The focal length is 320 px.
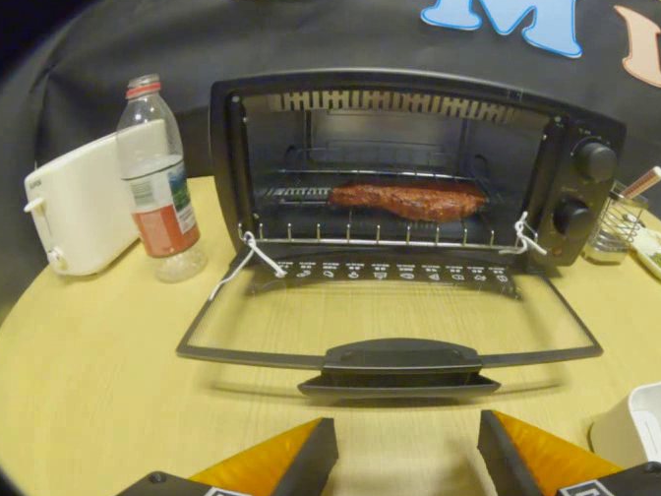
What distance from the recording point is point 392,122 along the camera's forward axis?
18.34 inches

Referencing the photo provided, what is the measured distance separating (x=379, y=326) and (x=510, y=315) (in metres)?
0.121

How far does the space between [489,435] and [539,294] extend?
0.213 meters

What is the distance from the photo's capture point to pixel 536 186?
23.4cm

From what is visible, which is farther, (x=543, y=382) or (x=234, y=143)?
(x=234, y=143)

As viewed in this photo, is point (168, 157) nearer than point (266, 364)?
No

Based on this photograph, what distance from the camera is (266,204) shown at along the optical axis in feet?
1.067

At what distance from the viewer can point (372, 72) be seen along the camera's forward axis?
0.194 m

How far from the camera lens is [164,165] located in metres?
0.259

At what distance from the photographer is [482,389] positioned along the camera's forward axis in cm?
15.2

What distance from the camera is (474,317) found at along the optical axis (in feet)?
0.800

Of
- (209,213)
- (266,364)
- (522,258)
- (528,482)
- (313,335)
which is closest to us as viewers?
(528,482)

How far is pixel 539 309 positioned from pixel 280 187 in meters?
0.316

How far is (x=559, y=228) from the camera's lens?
237 mm

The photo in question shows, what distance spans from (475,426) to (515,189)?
249mm

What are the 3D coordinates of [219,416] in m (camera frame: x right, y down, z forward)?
(-0.083, 0.125, 0.178)

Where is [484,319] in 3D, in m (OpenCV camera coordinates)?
(0.131, 0.069, 0.240)

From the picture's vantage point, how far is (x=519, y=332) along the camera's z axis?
22.0 cm

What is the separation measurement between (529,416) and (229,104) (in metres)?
0.348

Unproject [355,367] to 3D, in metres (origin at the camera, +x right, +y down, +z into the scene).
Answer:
(0.012, 0.072, 0.157)

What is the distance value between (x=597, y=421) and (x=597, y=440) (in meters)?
0.016

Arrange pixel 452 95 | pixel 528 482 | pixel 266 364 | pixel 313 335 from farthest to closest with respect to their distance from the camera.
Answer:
pixel 313 335 → pixel 452 95 → pixel 266 364 → pixel 528 482

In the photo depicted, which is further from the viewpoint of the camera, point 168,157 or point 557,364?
point 168,157
